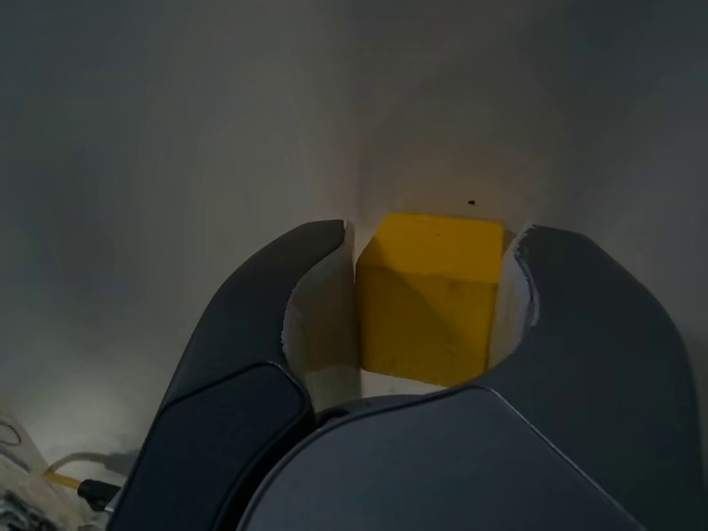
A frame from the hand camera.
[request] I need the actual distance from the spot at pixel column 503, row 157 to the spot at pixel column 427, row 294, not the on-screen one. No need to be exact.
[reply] 2 in.
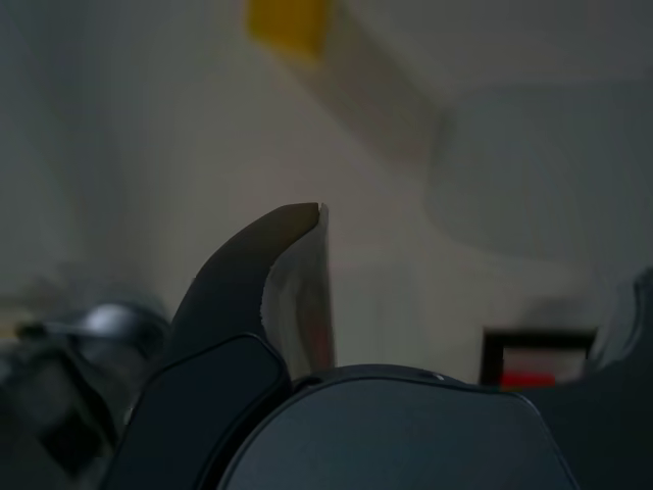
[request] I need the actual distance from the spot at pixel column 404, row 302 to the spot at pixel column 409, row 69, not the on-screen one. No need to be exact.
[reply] 7 in.
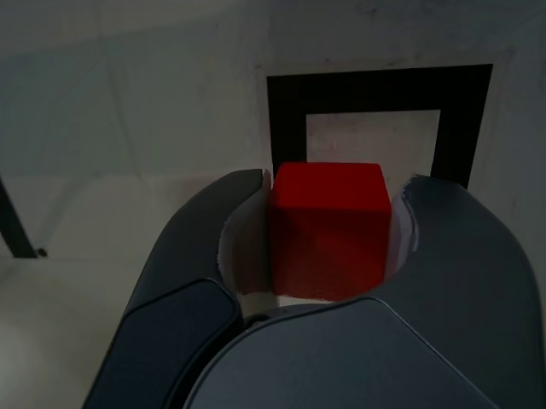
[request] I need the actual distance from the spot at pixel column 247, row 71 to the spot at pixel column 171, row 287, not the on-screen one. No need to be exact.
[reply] 5 in.
